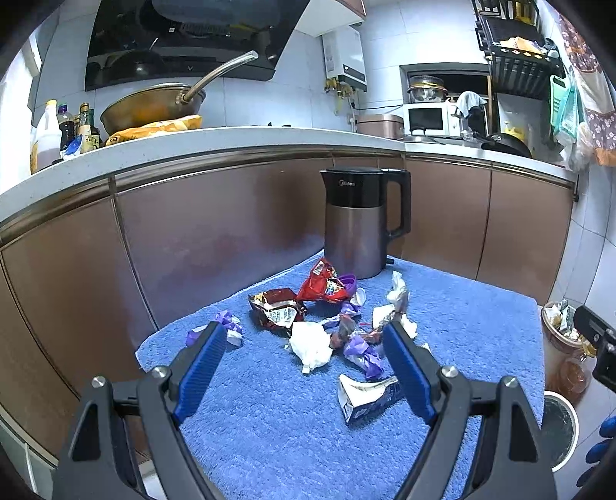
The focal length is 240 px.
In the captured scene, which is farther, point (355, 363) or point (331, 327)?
point (331, 327)

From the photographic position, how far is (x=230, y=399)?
0.25 m

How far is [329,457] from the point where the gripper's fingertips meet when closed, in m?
0.18

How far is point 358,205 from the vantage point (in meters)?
0.47

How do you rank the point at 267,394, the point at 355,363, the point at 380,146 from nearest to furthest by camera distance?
the point at 267,394 → the point at 355,363 → the point at 380,146

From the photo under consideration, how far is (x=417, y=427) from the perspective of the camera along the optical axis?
0.633ft

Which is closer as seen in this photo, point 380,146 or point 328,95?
point 380,146

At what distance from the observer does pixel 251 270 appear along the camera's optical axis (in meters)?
0.53

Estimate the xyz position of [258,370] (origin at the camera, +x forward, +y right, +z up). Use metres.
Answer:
(0.301, -0.065, -0.158)

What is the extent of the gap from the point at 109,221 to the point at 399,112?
180.1 centimetres

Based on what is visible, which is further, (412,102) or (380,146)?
(412,102)

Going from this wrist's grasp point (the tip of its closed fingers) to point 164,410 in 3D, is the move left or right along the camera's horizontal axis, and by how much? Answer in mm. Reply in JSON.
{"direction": "left", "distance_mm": 44}

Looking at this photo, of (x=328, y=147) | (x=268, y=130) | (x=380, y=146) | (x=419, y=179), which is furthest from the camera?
(x=419, y=179)

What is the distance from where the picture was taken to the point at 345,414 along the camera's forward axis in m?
0.22

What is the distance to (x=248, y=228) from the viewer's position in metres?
0.49

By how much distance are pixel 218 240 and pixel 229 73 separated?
2.970ft

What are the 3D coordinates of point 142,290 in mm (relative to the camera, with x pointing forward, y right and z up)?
(351, -292, -57)

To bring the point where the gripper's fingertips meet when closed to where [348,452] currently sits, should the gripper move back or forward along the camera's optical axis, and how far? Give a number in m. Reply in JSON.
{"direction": "forward", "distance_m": 0.051}

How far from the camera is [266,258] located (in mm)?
550

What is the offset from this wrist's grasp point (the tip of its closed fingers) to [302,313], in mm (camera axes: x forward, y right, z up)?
(280, -3, -62)

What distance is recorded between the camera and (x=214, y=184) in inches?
16.14

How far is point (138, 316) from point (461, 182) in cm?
124.6

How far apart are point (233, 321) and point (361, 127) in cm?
148.4

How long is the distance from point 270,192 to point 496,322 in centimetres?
54.4

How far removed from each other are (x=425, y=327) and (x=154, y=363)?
454mm

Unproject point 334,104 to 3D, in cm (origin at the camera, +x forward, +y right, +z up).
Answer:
(138.0, 20.9, 107.6)

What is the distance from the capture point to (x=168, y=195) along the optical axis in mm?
351
